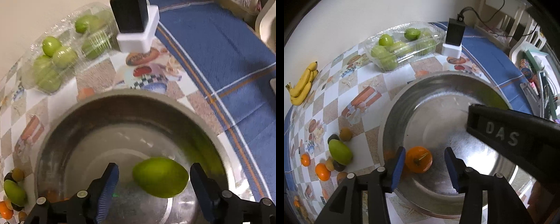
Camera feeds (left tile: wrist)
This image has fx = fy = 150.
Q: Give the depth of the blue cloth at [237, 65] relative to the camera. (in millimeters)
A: 180 mm
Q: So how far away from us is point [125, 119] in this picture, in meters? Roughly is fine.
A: 0.18 m
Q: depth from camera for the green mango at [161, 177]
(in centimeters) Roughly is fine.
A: 11 cm
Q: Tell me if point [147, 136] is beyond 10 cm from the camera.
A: yes
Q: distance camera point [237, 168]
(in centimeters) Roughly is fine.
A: 13 cm
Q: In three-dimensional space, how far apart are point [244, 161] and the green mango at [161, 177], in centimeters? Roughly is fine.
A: 11 cm
